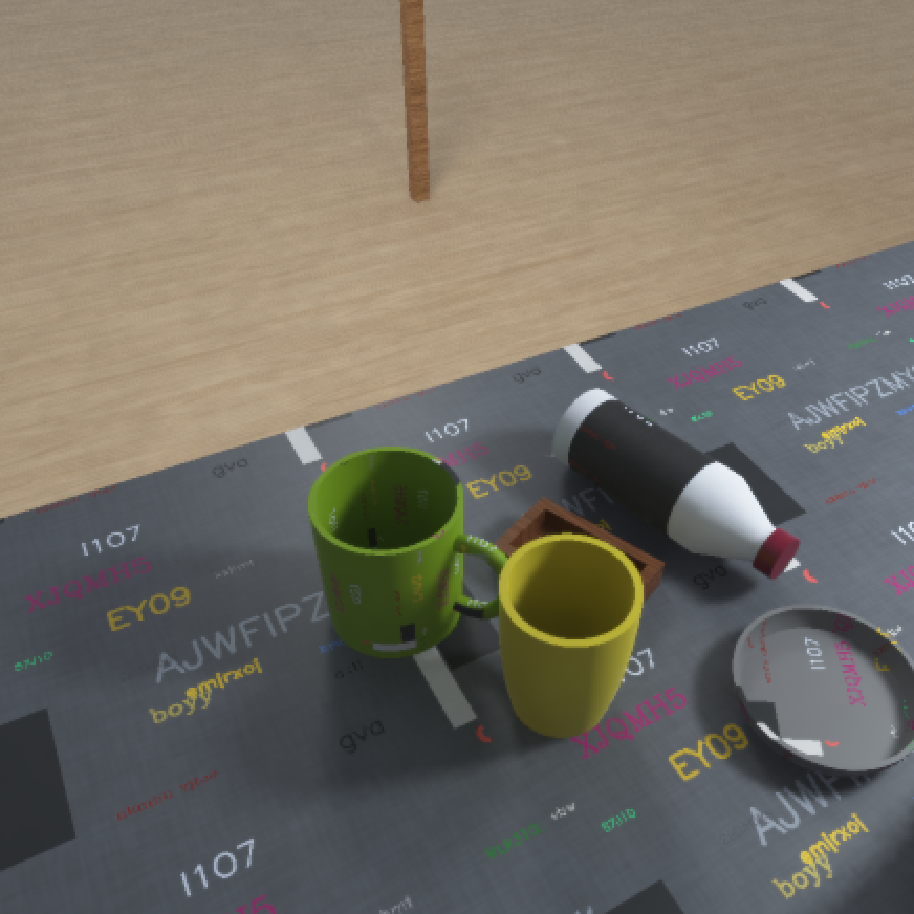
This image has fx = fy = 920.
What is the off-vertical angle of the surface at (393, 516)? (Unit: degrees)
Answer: 1
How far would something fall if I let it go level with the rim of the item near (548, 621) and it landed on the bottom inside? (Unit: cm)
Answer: 8.9
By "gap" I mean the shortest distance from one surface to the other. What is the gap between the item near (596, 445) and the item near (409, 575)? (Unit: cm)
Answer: 11.1
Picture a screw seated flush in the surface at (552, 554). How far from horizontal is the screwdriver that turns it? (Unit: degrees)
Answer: 1
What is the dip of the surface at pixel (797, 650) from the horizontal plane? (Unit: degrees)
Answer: 0
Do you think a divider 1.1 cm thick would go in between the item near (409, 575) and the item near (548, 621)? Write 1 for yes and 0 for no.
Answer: 0
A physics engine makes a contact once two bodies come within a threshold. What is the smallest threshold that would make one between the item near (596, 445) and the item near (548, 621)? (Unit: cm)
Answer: 9.3
